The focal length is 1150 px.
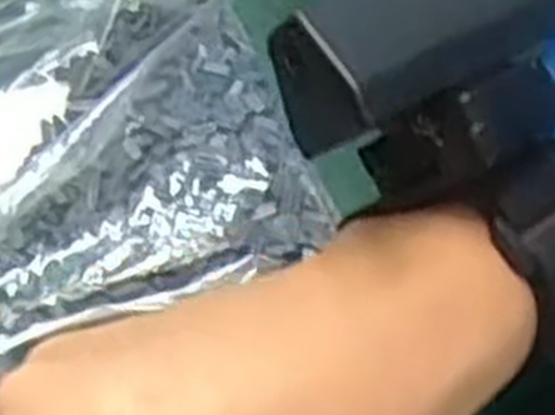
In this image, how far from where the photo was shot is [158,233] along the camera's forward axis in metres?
0.36

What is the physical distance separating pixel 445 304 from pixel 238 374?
0.04 m

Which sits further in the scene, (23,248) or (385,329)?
(23,248)

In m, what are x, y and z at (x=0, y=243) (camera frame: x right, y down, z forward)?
(-0.087, 0.011, 0.372)

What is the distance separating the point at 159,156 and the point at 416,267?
160 millimetres

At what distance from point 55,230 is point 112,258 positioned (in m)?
0.03

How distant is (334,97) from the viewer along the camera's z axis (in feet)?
0.77

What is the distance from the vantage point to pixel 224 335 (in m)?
0.24

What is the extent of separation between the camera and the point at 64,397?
0.739 feet

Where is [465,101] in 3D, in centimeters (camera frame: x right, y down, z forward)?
(3.9, -2.2, 23.5)

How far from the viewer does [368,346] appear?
9.08 inches

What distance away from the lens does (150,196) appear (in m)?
0.37

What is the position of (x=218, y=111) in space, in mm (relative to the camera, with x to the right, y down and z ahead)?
(-20, -33, 395)

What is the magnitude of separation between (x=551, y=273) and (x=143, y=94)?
19.4cm

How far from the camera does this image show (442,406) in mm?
233

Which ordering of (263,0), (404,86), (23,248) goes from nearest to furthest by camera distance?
(404,86)
(23,248)
(263,0)

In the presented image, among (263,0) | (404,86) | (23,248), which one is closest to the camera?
(404,86)

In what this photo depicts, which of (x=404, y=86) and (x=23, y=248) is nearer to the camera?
(x=404, y=86)

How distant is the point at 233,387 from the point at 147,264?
13.1 centimetres

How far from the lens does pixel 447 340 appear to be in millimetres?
233

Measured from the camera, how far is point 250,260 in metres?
0.35

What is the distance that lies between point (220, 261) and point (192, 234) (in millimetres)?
13
